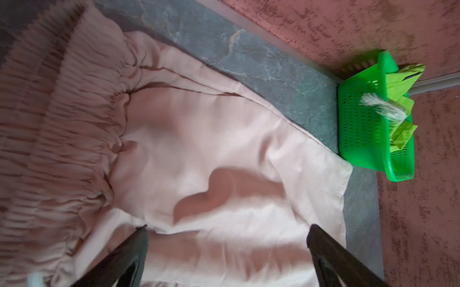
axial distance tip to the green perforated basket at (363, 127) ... 27cm
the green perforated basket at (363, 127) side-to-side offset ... 30cm right
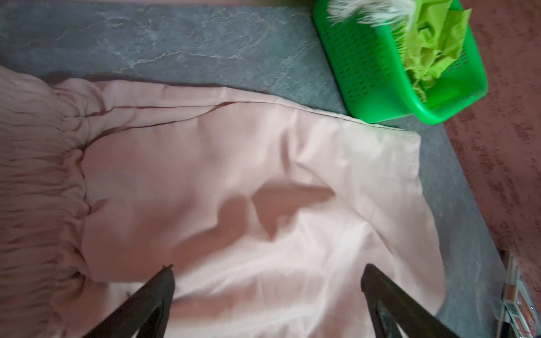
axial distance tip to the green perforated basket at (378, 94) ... 19cm
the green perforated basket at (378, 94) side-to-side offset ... 14cm right
